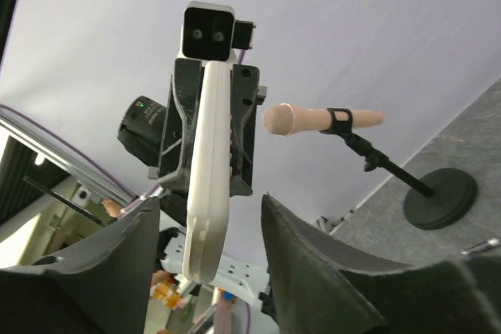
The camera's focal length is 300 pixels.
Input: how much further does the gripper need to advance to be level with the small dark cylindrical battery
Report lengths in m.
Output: 0.086 meters
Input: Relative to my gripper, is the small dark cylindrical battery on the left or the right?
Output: right
